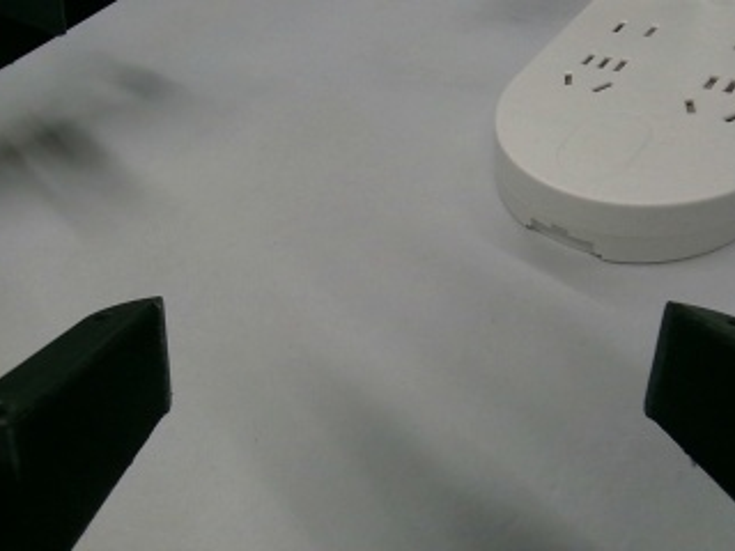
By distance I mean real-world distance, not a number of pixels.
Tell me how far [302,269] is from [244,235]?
41 mm

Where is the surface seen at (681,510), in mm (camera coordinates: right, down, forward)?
(81, 61, 130)

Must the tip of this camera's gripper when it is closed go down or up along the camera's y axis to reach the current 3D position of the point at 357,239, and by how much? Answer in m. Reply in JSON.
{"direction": "up", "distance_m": 0.022}

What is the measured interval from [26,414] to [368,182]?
18.9 centimetres

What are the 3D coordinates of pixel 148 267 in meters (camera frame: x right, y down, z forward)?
(-0.106, -0.004, 0.239)

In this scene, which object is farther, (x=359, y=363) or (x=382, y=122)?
(x=382, y=122)

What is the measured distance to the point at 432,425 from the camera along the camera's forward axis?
0.524ft

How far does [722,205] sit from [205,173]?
0.763 feet

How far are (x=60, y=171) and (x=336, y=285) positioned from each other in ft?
0.75

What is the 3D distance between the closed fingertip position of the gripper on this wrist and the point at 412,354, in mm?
68

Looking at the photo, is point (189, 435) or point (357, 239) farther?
point (357, 239)

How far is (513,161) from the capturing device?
0.578ft

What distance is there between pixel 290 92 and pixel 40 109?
0.735 ft

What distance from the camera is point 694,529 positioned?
0.13m

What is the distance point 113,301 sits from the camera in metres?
0.23

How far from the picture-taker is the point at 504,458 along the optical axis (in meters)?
0.15

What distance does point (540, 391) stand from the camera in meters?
0.16

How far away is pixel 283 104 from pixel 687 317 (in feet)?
0.86

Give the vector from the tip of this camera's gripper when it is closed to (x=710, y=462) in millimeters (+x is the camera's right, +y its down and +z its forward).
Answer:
(43, 21, -40)

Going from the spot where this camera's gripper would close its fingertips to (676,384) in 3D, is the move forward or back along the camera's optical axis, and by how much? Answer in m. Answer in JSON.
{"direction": "back", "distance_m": 0.035}

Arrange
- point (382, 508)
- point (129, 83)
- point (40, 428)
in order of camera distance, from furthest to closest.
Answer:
point (129, 83)
point (382, 508)
point (40, 428)

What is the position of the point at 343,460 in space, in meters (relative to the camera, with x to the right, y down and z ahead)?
(-0.008, 0.059, 0.160)

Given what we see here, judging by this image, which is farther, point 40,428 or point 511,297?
point 511,297

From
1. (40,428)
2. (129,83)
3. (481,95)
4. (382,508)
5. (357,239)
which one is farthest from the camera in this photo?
(129,83)

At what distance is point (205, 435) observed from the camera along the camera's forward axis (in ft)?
0.58

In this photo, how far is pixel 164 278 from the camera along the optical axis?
0.758 ft

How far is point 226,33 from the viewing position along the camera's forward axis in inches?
14.65
